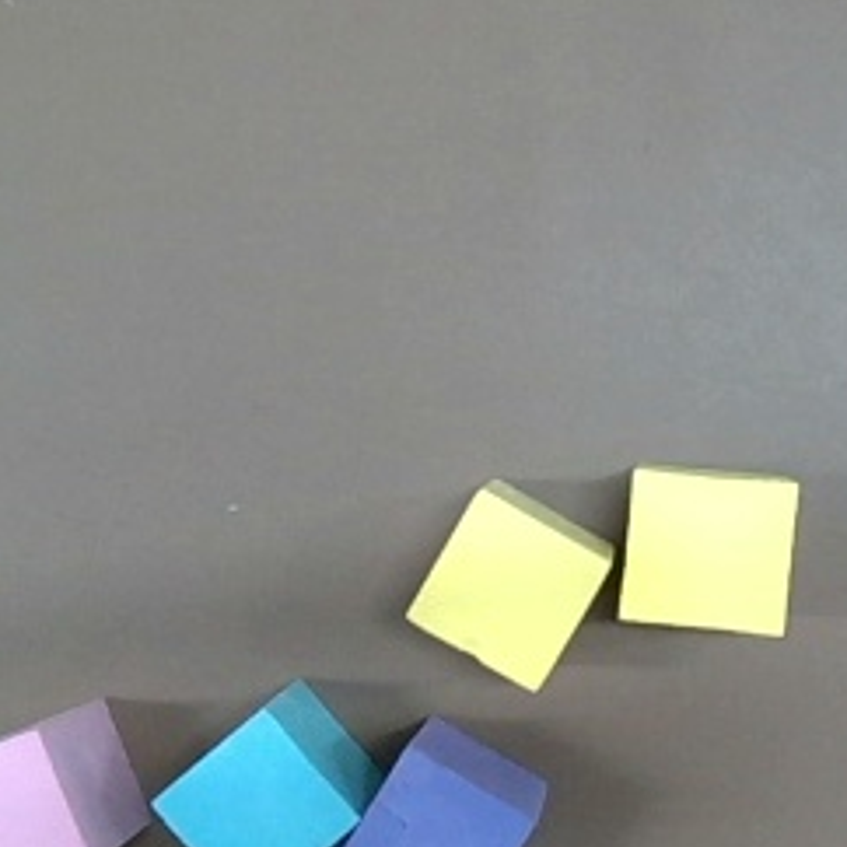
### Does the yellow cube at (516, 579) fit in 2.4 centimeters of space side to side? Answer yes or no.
no

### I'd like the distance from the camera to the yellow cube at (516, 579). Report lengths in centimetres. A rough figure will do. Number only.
52

